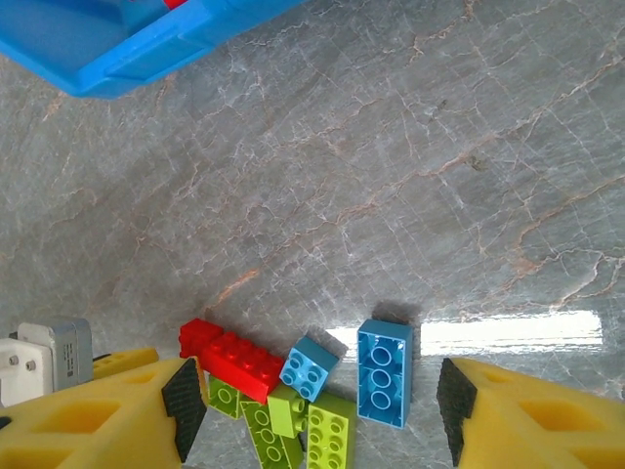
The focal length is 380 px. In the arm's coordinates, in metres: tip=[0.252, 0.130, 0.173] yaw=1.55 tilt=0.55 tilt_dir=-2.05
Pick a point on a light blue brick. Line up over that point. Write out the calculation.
Light blue brick: pixel (385, 342)
Going straight down, the gripper lands at: (445, 238)
Error right in the picture ≈ -0.030 m
Error up in the picture ≈ -0.068 m
Picture right, in the arm's axes = (cos(yaw), sin(yaw)) = (cos(1.55), sin(1.55)) = (0.021, 1.000)
Picture up, in the arm's axes = (-sin(yaw), cos(yaw)) = (-1.000, 0.021)
Move = error right × picture right + error up × picture up = -0.030 × (0.021, 1.000) + (-0.068) × (-1.000, 0.021) = (0.067, -0.031) m
Target = tip + move = (0.252, 0.130) + (0.067, -0.031) = (0.319, 0.099) m
Distance to move = √(0.067² + (-0.031)²) = 0.074 m
Already lined up (within 0.02 m)? 0.074 ≥ 0.02, so no
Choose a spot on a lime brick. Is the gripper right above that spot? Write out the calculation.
Lime brick: pixel (330, 414)
Going straight down, the gripper lands at: (445, 238)
Error right in the picture ≈ -0.067 m
Error up in the picture ≈ -0.133 m
Picture right, in the arm's axes = (cos(yaw), sin(yaw)) = (cos(1.55), sin(1.55)) = (0.021, 1.000)
Picture up, in the arm's axes = (-sin(yaw), cos(yaw)) = (-1.000, 0.021)
Move = error right × picture right + error up × picture up = -0.067 × (0.021, 1.000) + (-0.133) × (-1.000, 0.021) = (0.132, -0.070) m
Target = tip + move = (0.252, 0.130) + (0.132, -0.070) = (0.384, 0.060) m
Distance to move = √(0.132² + (-0.070)²) = 0.149 m
Lined up (within 0.02 m)? 0.149 ≥ 0.02, so no
